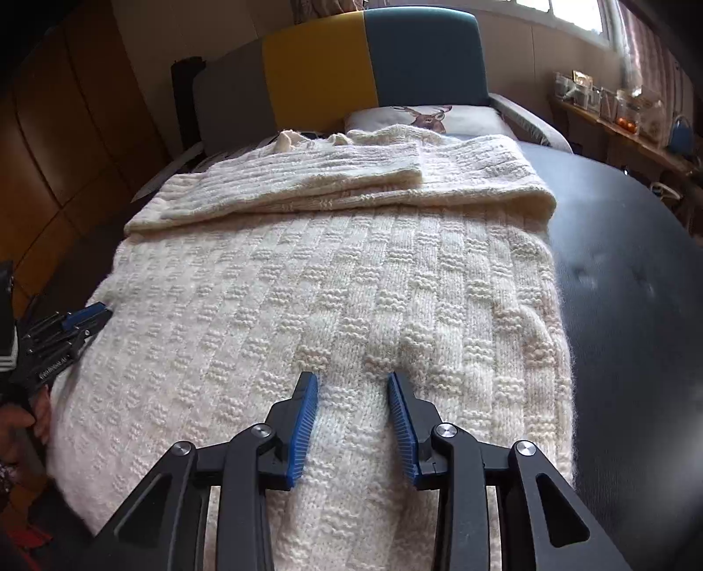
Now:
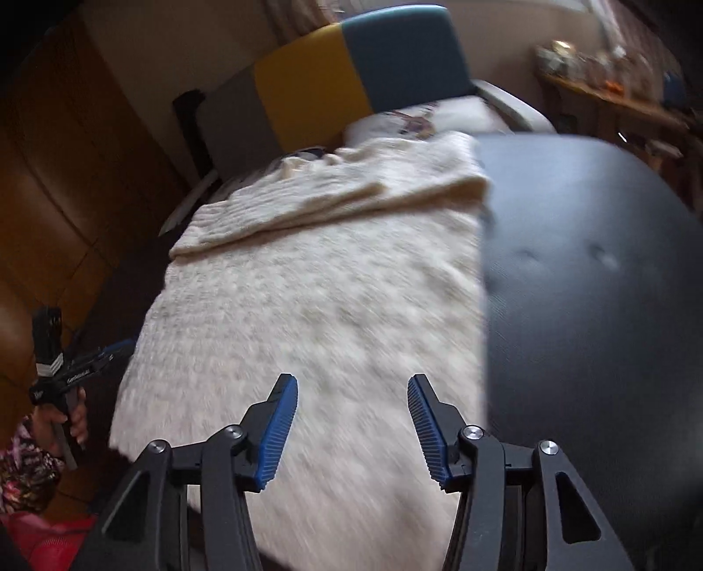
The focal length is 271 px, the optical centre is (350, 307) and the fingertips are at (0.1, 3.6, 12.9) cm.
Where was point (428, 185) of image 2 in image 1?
[474, 184]
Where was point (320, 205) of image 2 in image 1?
[326, 188]
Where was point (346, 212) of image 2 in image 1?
[362, 202]
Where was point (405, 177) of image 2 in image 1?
[442, 172]
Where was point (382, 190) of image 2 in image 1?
[416, 181]
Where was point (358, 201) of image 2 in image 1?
[382, 190]
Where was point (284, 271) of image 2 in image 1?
[266, 268]
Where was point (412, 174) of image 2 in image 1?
[451, 170]
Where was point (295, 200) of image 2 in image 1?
[293, 176]
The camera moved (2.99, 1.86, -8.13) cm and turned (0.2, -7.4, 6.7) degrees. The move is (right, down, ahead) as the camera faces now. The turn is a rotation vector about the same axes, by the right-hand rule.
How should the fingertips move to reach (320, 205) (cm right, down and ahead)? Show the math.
Same point in image 1: (326, 188)
Lens distortion: small
With the camera's turn undone = (326, 188) rotated by (-0.2, 7.4, -6.7) degrees = (347, 191)
Shift in x = 347 - 320 = 27 px
Pixels from centre = 347 - 350 = -3 px
Depth = (focal length * move right - pixels from centre * move ahead) / shift = (271 * 2.99 - (-3) * (-8.13)) / 27 = (810.29 - 24.39) / 27 = 785.9 / 27 = 29.1 cm
Right of the camera ~ -3.5 cm
Down from the camera ~ -11.6 cm
From the fingertips = (right, down, depth) - fingertips = (-3.5, -11.6, 29.1) - (0.1, 3.6, 12.9) = (-3.6, -15.2, 16.2) cm
Between the fingers? no
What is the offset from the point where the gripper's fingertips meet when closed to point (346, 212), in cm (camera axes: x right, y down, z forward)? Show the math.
Same point in image 1: (362, 202)
Lens distortion: small
With the camera's turn undone = (362, 202) rotated by (-0.2, 7.4, -6.7) degrees = (385, 199)
Shift in x = 385 - 346 = 39 px
Pixels from centre = 385 - 350 = 35 px
Depth = (focal length * move right - pixels from centre * move ahead) / shift = (271 * 2.99 - 35 * (-8.13)) / 39 = (810.29 - (-284.55)) / 39 = 1094.84 / 39 = 28.1 cm
Right of the camera ~ -0.5 cm
Down from the camera ~ -10.3 cm
From the fingertips = (right, down, depth) - fingertips = (-0.5, -10.3, 28.1) - (0.1, 3.6, 12.9) = (-0.6, -13.9, 15.2) cm
Between the fingers? no
